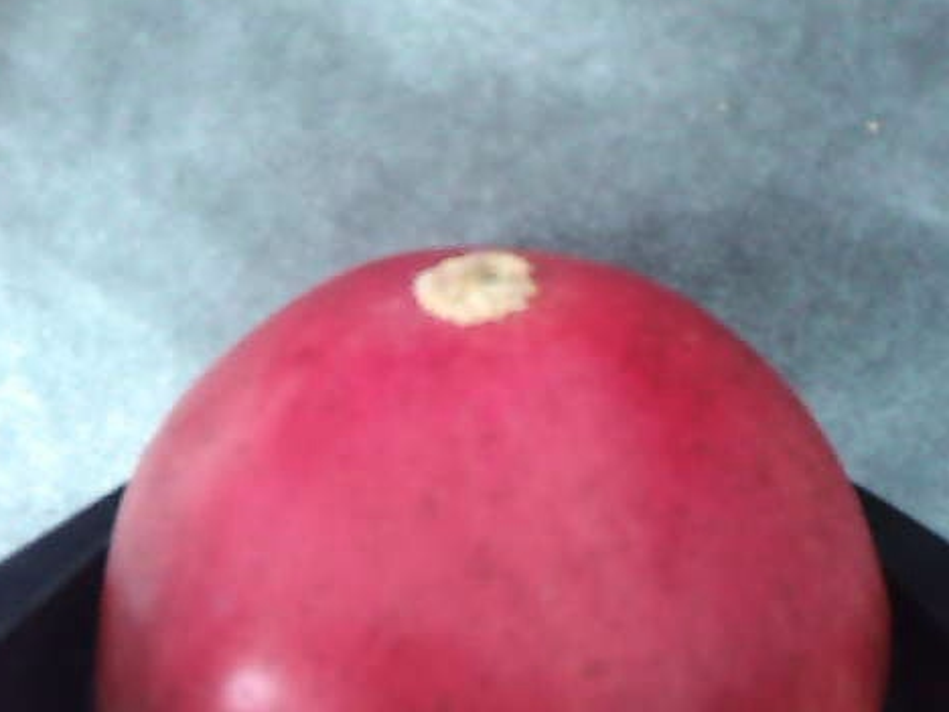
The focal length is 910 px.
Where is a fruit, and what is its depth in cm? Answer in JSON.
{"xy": [493, 522], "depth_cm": 6.8}
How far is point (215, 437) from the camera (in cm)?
8.0
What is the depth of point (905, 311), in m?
0.12
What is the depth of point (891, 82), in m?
0.11
